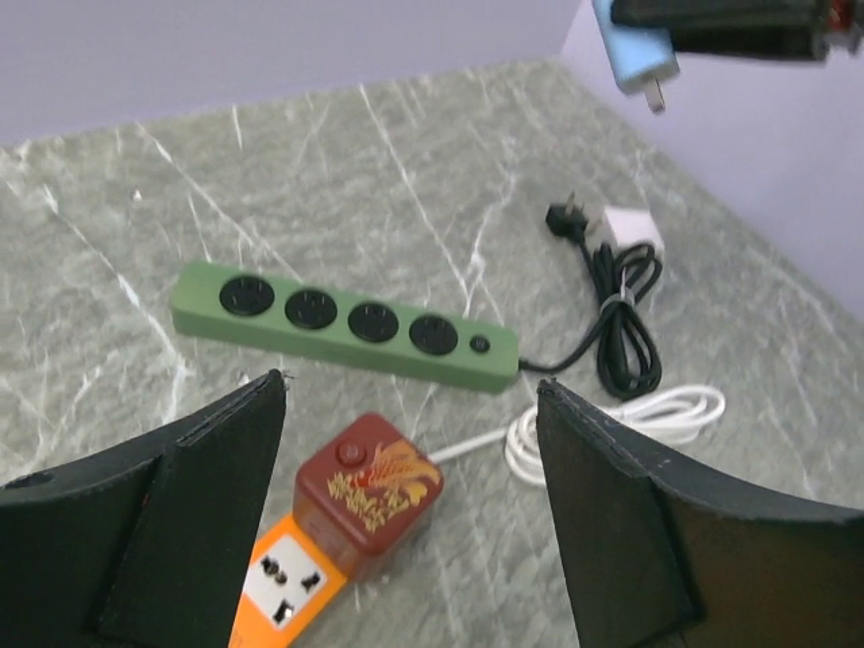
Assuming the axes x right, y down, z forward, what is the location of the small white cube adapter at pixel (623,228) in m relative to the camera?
(0.190, -0.097, 0.520)
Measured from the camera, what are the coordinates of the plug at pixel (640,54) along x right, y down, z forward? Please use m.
(0.095, -0.124, 0.237)
